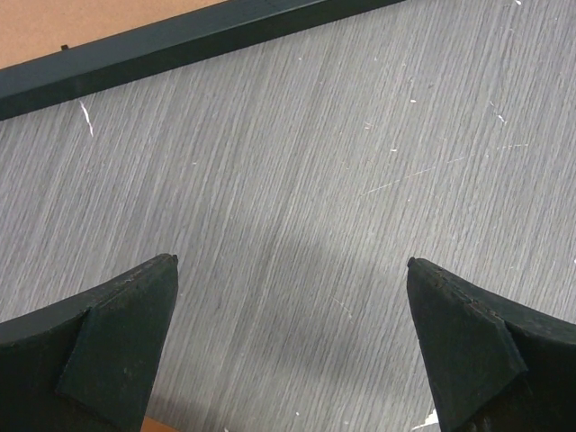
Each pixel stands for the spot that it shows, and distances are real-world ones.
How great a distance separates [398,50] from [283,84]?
78 mm

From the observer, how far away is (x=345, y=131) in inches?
9.79

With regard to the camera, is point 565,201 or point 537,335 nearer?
point 537,335

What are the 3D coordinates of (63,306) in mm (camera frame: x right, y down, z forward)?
(-54, 22, 94)

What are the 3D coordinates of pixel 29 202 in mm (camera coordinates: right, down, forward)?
(-171, -9, 259)

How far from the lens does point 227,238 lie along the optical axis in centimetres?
24.9

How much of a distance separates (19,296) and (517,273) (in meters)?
0.32

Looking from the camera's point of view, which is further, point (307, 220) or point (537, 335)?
point (307, 220)

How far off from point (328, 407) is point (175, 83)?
229 mm

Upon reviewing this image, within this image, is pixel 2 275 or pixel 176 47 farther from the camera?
pixel 2 275

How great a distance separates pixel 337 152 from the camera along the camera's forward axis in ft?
0.81

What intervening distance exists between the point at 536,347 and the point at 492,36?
0.797ft

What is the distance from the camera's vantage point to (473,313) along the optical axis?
0.09m

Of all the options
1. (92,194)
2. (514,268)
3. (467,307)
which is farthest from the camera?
(92,194)

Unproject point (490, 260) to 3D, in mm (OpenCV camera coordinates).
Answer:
(126, 28, 237)

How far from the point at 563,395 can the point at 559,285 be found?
211 millimetres

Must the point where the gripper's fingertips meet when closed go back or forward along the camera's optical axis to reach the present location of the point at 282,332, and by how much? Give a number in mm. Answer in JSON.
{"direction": "forward", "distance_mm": 93}

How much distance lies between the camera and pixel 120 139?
0.26 m

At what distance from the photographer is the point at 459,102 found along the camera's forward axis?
24.5 cm

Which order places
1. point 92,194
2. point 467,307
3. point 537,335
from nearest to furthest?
point 537,335
point 467,307
point 92,194

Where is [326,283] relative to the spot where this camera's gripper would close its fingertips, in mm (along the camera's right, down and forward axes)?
(23, 24, 93)

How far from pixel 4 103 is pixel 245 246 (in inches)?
6.88

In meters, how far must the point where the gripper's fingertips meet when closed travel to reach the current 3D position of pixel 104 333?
0.07

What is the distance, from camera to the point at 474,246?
0.24 m

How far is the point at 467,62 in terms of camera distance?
0.25 meters

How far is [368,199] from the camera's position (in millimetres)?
245

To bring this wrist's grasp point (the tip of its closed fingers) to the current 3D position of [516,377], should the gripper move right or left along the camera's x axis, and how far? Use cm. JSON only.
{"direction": "right", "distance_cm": 4.4}
